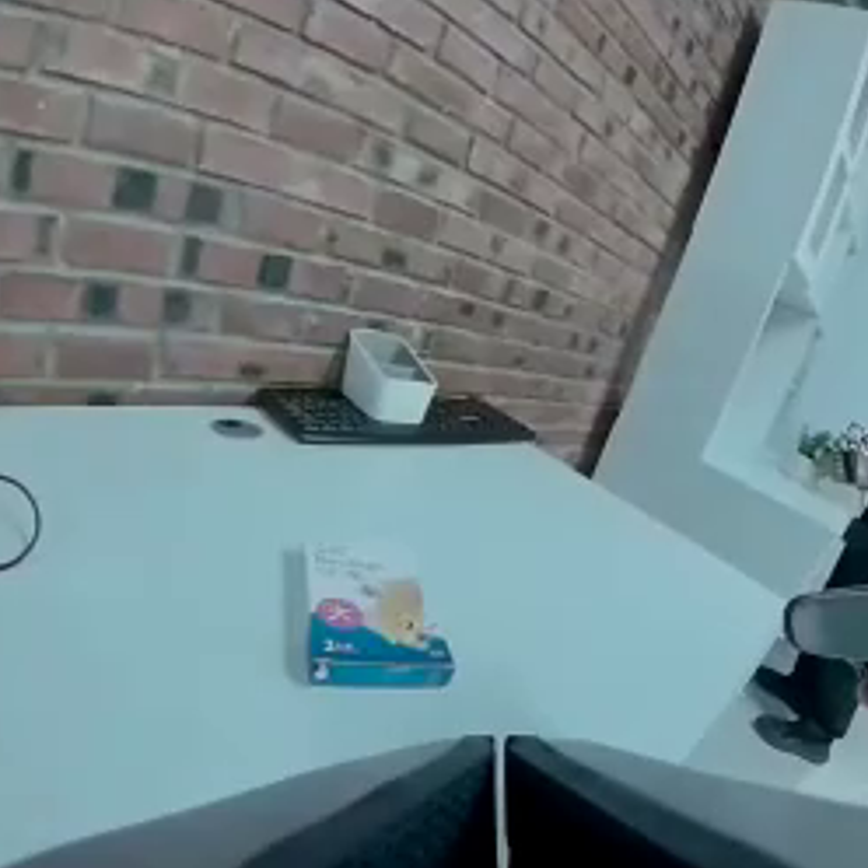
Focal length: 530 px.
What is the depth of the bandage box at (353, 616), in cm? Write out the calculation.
Actual size: about 7.7 cm
Edges: (306, 616), (425, 616)
Size in pixels = 425 - 306 = 119 px
Distance from the camera = focal length * actual size / size in pixels = 530 * 7.7 / 119 = 34.3 cm
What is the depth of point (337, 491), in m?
0.509
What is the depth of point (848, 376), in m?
1.876
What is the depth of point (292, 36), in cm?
45.5
